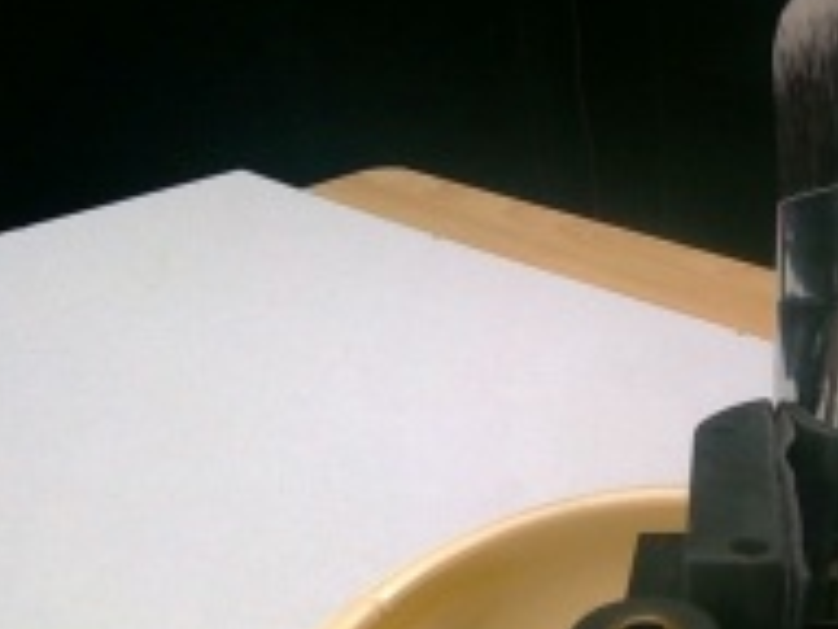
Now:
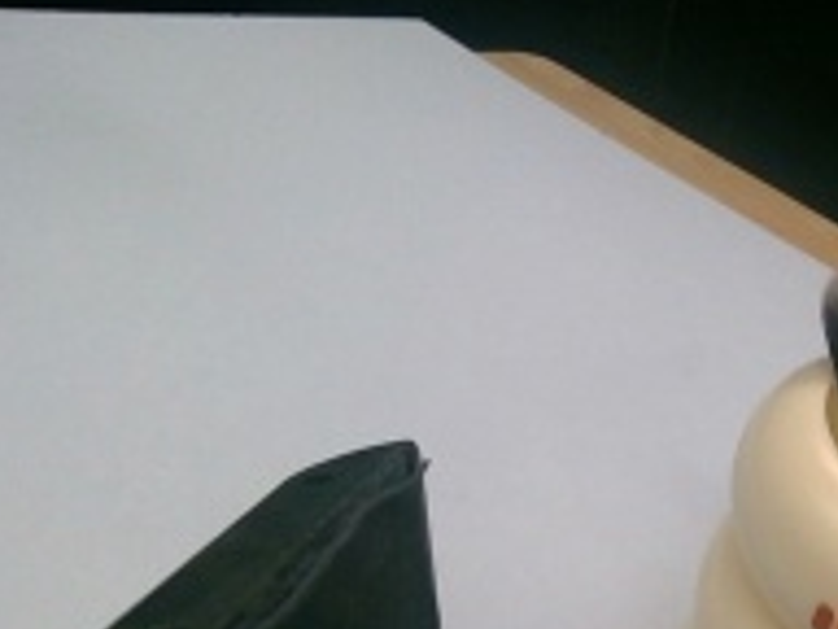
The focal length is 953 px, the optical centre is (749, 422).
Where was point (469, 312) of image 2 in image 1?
[222, 519]
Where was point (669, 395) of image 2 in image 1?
hidden
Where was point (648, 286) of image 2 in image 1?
[465, 412]
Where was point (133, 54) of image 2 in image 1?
out of view
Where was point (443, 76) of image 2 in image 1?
[252, 225]
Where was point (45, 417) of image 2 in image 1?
out of view
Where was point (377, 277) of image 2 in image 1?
[109, 507]
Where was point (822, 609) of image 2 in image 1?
out of view
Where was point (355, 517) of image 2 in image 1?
on the gripper
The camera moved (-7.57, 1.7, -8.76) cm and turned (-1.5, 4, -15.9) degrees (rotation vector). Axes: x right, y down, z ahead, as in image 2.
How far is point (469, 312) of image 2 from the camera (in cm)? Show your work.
Match in image 1: (222, 519)
Lens distortion: small
Without the rotation = (222, 519) rotated by (1.5, -4, 15.9) degrees = (129, 334)
Shift in x = 129 − 469 = -340 px
Pixels from centre = 129 − 749 = -620 px
Depth = (focal length × move right − pixels from centre × move ahead) ÷ shift = (953 × (-7.57) − (-620) × (-8.76)) ÷ (-340) = (-7214.21 − 5431.2) ÷ (-340) = -12645.41 ÷ (-340) = 37.2 cm
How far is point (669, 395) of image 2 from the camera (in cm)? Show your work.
Match in image 1: hidden, so can't triangulate
Estimated depth ≈ 35.7 cm
